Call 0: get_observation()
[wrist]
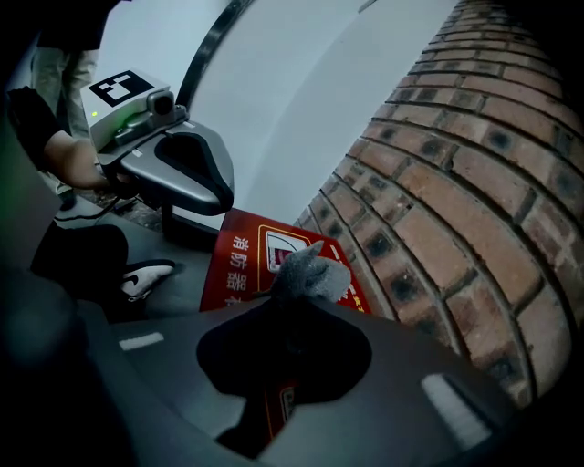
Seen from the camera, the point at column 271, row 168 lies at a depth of 17.0 inches.
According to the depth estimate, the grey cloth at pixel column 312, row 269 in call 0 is 3.8 inches from the camera.
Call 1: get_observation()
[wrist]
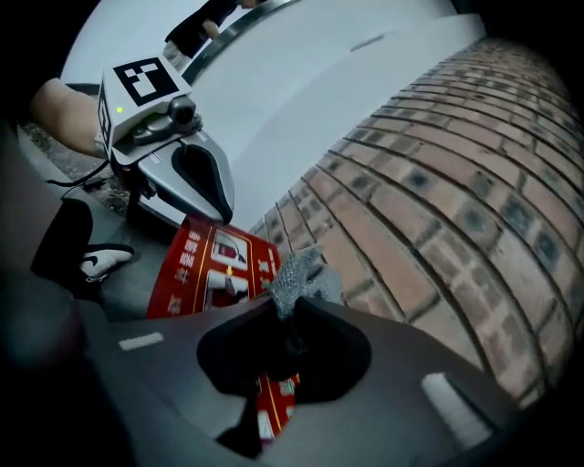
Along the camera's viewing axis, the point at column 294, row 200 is 15.5 inches out.
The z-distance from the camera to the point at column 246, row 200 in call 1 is 19.2 inches.
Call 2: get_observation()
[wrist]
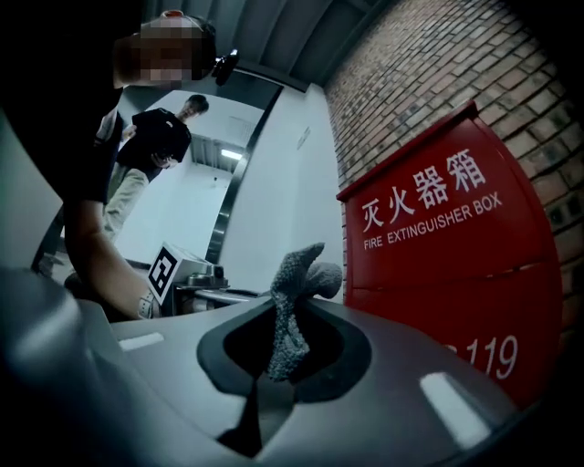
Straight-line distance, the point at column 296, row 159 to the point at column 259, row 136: 11.7 inches.
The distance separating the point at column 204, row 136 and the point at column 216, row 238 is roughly 112.6 inches.
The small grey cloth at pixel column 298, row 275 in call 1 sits 3.7 inches from the camera.
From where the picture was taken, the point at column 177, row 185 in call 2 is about 115.8 inches away.
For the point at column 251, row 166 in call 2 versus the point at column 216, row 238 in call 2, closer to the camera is the point at column 216, row 238 in call 2.
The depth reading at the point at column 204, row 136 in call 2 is 85.4 inches.
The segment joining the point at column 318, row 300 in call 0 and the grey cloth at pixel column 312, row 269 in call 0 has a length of 0.9 inches.
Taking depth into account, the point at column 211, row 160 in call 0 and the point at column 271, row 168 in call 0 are 14.2 inches apart.
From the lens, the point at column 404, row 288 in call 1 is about 5.2 inches away.
